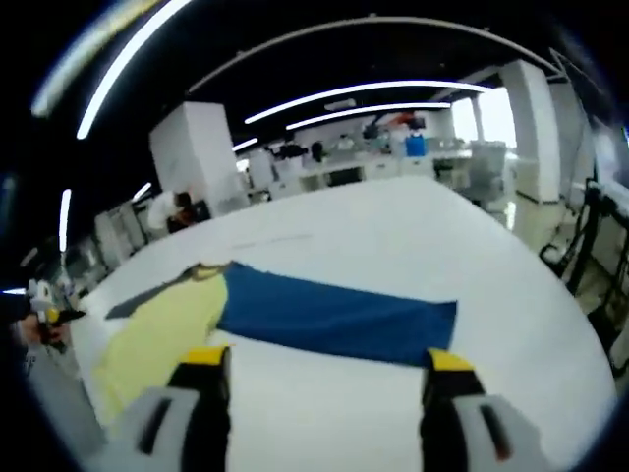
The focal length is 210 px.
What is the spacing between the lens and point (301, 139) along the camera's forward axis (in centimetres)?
583.8

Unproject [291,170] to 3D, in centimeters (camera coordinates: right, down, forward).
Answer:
(-40.5, -105.9, 240.8)

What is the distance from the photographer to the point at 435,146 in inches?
105.64

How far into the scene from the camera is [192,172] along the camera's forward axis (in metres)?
2.366

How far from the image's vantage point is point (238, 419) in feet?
0.456

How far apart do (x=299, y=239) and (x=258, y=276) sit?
16.4 cm

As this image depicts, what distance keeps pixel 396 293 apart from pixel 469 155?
103.59 inches

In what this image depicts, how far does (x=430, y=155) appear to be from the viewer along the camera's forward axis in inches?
78.42

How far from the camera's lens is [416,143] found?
2.082 m

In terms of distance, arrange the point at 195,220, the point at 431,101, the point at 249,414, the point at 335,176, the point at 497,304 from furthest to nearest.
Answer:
1. the point at 431,101
2. the point at 335,176
3. the point at 195,220
4. the point at 497,304
5. the point at 249,414

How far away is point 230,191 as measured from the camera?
8.524 ft

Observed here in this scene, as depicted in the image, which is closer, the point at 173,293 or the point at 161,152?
the point at 173,293

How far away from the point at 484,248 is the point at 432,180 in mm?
626

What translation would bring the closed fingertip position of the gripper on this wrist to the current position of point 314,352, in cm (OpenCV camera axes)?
(-2.2, 4.9, 7.7)

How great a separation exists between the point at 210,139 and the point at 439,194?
3305mm

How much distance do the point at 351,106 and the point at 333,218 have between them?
20.931 ft

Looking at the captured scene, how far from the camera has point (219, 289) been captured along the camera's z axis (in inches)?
14.33

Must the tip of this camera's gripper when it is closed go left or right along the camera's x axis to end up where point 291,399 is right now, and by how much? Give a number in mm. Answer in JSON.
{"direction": "left", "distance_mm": 42}

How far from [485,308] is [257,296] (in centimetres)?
32.5

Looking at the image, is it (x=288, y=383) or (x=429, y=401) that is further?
(x=288, y=383)

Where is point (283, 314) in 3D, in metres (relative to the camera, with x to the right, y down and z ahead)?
(-0.054, 0.080, 0.267)

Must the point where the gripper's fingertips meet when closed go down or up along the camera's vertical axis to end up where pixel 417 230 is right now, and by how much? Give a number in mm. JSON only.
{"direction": "up", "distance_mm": 107}

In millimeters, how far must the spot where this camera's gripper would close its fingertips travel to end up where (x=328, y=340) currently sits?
93

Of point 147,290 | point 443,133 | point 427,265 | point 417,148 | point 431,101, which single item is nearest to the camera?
point 427,265

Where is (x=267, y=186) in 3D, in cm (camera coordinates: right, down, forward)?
(-70.3, -86.5, 242.6)

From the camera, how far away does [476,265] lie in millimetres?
249

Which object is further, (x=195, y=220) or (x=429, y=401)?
(x=195, y=220)
